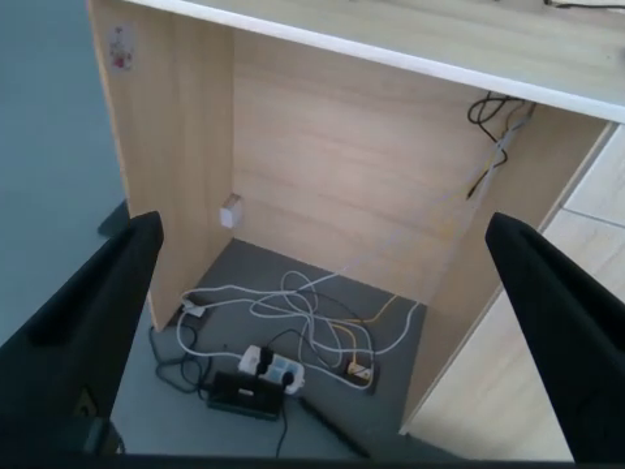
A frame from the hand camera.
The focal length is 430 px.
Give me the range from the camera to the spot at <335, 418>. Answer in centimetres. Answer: The camera is 109.2 cm from the spot at <335, 418>.
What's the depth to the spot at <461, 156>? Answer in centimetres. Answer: Estimated at 104.6 cm.
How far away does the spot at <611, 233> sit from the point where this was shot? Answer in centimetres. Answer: The depth is 57.8 cm.
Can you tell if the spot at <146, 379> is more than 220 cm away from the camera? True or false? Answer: False.
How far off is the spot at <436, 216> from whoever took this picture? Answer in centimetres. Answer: Somewhere near 117.0 cm.
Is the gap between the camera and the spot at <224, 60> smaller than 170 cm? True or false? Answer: True.
